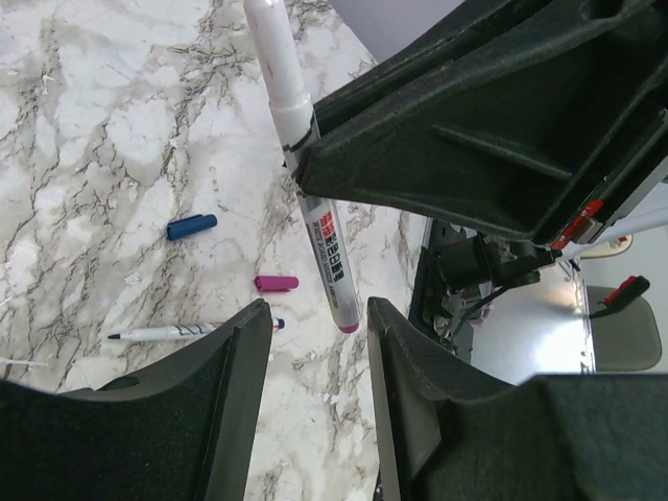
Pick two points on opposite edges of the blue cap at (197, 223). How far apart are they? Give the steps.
Real size ≈ 4.1 cm
Endpoints: (166, 233), (216, 217)
Size in the image = √((216 - 166)² + (233 - 217)²) = 52 px
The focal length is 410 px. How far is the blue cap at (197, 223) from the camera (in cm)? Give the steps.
Distance = focal length × real size / size in the image = 410 × 4.1 / 52 = 32.3 cm
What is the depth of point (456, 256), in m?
0.520
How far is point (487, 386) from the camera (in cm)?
6.8
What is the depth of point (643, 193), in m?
0.122
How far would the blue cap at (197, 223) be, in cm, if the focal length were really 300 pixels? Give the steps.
Distance = focal length × real size / size in the image = 300 × 4.1 / 52 = 23.7 cm
